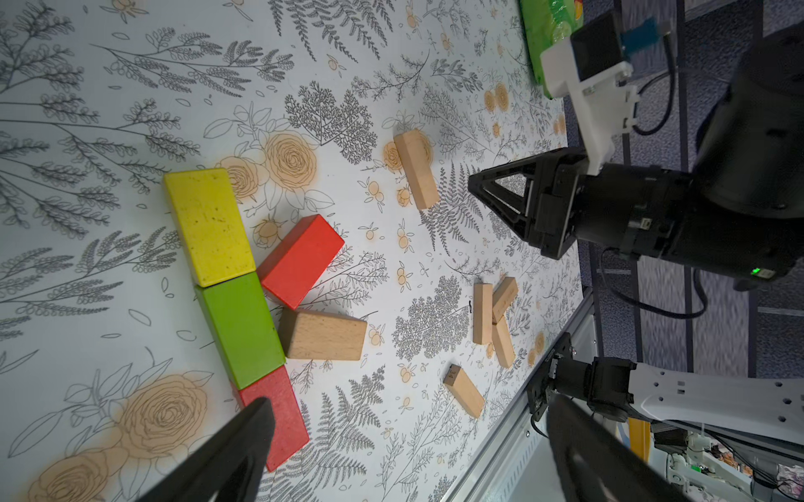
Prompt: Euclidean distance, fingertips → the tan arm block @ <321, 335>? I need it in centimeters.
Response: 12.3 cm from the fingertips.

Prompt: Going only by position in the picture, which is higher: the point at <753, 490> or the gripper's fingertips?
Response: In the picture, the gripper's fingertips appear higher than the point at <753, 490>.

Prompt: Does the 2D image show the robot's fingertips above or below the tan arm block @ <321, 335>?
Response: The robot's fingertips appear below the tan arm block @ <321, 335> in the 2D image.

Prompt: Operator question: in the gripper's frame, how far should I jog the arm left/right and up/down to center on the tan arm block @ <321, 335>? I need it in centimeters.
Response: It's 6.0 cm left and 5.5 cm down.

